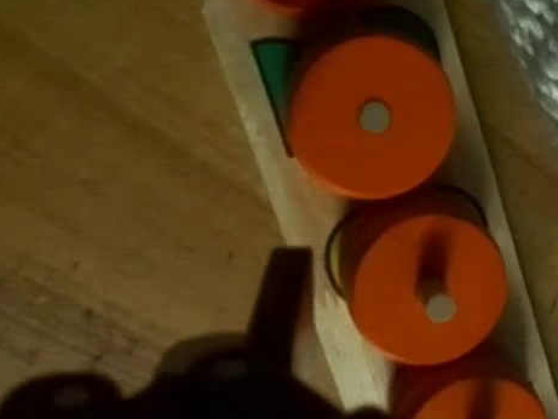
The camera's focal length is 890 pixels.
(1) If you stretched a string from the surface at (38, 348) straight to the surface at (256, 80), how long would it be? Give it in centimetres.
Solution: ~8.6 centimetres
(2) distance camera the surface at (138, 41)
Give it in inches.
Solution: ~8.3 inches
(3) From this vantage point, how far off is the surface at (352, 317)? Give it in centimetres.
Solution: ~19.9 centimetres
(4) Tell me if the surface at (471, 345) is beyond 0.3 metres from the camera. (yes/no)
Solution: No
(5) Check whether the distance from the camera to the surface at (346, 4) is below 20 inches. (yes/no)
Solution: Yes
